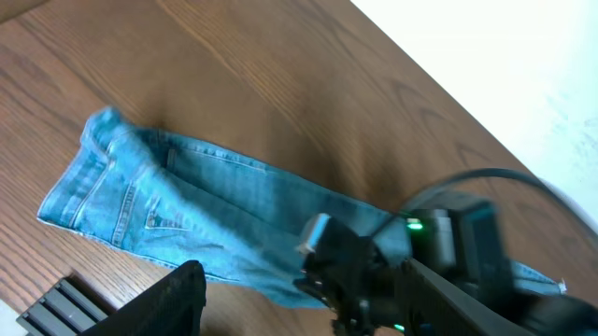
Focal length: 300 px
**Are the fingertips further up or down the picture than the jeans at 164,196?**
Down.

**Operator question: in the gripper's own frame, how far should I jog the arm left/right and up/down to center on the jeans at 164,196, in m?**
0.186 m to the left, 0.145 m down.

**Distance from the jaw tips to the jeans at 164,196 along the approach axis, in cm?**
Roughly 28.4 cm.

